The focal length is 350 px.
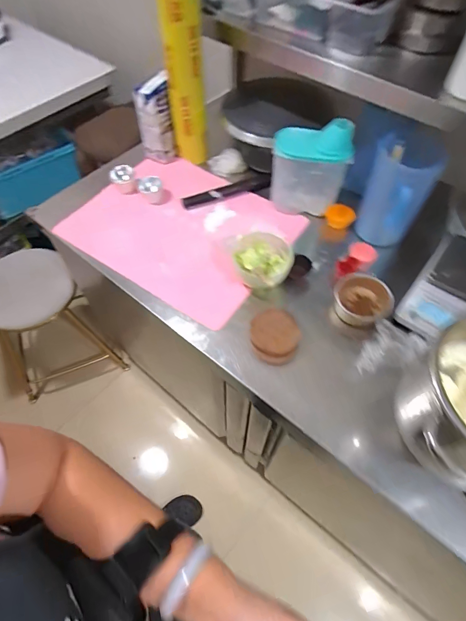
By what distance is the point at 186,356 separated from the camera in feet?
4.80

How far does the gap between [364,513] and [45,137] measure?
5.861 feet

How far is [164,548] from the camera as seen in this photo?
0.920 ft

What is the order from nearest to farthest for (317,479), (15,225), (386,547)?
(386,547) → (317,479) → (15,225)

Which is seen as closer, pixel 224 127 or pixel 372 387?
pixel 372 387

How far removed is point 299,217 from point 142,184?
423mm

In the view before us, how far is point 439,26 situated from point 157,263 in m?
0.73

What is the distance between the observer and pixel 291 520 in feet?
3.99

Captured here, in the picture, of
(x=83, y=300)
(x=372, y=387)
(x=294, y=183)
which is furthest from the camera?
(x=83, y=300)

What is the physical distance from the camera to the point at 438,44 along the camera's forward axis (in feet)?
2.39

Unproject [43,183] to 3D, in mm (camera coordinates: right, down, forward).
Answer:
(-811, -533, 1534)

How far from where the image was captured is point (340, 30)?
771 mm

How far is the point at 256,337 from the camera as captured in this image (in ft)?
2.13

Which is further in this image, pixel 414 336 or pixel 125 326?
pixel 125 326

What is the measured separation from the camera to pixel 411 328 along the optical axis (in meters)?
0.69

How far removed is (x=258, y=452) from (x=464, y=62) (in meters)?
0.97

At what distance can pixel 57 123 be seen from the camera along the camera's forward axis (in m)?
1.44

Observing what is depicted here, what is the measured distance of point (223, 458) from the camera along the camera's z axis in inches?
53.94

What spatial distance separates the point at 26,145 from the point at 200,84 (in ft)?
2.96

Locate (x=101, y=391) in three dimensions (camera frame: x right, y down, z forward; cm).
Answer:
(-58.8, 36.7, 152.2)

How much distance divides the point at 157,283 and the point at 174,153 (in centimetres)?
46.2

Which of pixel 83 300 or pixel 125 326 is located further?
pixel 83 300

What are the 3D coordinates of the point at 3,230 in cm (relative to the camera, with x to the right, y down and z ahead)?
(-99.4, -33.9, 153.8)
